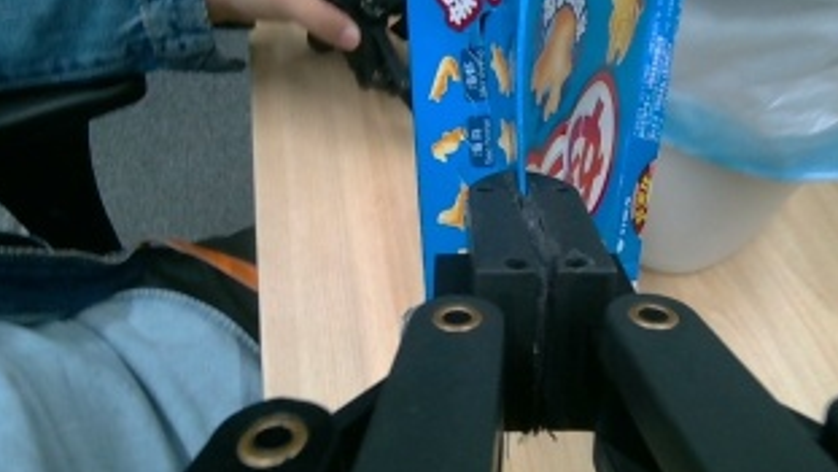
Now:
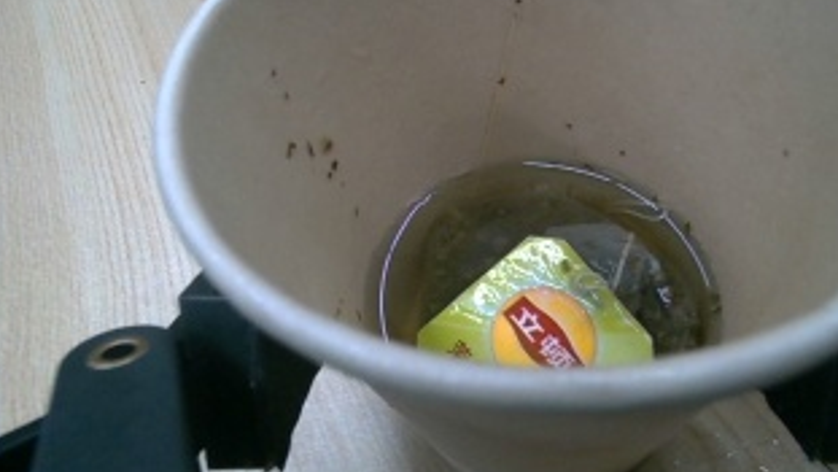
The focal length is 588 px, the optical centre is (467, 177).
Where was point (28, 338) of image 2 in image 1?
out of view
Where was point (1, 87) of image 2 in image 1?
[275, 366]
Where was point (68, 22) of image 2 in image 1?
[316, 315]
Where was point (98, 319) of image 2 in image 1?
out of view
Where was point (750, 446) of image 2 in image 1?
out of view
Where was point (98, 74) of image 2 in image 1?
[332, 383]
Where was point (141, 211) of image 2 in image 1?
out of view
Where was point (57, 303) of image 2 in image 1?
out of view
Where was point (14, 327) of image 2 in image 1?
out of view
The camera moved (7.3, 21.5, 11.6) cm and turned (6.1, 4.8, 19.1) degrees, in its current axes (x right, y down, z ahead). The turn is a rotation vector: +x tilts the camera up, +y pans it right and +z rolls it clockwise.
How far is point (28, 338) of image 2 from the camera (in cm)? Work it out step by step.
In image 1: out of view, so can't triangulate
Depth: about 14.0 cm
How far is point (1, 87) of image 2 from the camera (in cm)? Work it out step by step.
In image 1: (275, 366)
Lens distortion: small
With the camera's turn undone = (275, 366) rotated by (-6.1, -4.8, -19.1) degrees = (299, 509)
Disparity in y = 509 - 87 = 422 px
Pixels from centre = 509 - 177 = 332 px
Depth = (focal length * move down - pixels from centre * move ahead) / disparity = (588 * 21.5 - 332 * 11.6) / 422 = (12642 - 3851.2) / 422 = 8790.8 / 422 = 20.8 cm
